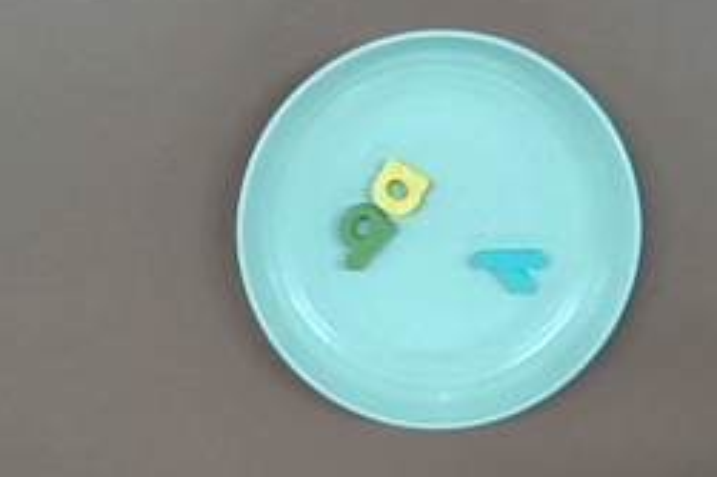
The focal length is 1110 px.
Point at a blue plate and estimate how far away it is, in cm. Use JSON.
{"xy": [452, 312], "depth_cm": 57.6}
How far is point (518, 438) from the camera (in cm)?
59.5
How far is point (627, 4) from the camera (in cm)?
54.3
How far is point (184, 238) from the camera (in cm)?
57.6
